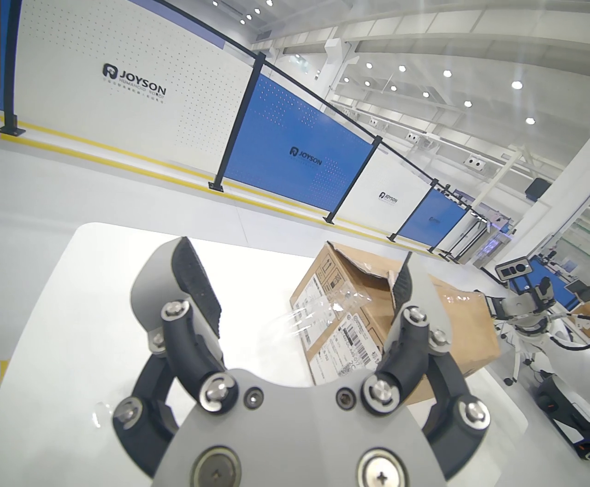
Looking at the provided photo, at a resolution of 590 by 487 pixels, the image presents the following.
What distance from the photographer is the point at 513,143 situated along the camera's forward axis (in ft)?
18.527

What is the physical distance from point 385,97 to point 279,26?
11.870ft

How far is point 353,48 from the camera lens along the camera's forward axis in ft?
18.324

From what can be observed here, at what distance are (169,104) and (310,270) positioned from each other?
6.329ft

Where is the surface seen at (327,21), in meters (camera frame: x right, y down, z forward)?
(0.689, -5.784, 5.373)

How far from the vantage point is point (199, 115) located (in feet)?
5.718

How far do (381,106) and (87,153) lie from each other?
23.859ft

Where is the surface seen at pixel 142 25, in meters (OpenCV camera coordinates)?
(-1.024, -1.412, 1.282)

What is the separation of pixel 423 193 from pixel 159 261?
373.5 cm

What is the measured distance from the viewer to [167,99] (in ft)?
5.240

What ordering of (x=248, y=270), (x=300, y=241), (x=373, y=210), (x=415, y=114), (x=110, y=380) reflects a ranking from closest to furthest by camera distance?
1. (x=110, y=380)
2. (x=248, y=270)
3. (x=300, y=241)
4. (x=373, y=210)
5. (x=415, y=114)

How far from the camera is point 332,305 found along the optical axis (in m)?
0.352

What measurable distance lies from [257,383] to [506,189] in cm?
803.2

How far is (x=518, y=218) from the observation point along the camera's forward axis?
524.2 cm

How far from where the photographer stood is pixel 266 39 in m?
5.817

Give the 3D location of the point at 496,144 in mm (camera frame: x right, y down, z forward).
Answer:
(5659, -2882, 5962)

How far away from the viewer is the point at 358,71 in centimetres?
599.5

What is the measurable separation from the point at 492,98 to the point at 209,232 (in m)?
8.247

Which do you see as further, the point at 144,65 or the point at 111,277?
the point at 144,65

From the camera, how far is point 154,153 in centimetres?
179.9

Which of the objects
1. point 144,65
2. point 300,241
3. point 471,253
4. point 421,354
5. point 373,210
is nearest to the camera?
point 421,354

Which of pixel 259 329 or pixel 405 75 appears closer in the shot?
pixel 259 329

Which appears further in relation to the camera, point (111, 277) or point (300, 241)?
point (300, 241)
